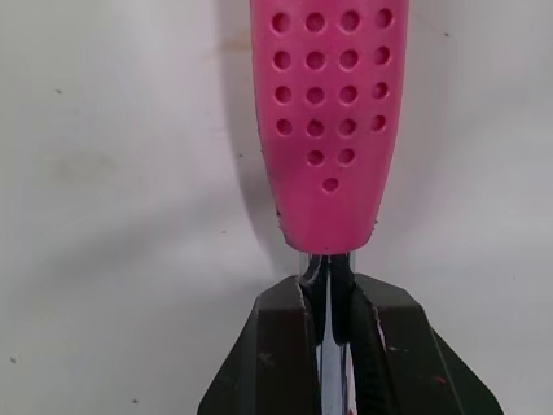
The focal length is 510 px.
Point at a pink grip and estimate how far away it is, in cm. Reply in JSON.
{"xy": [328, 82], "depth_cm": 7.3}
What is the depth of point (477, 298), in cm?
11.3
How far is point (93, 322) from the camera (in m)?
0.111
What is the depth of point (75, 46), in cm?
8.6
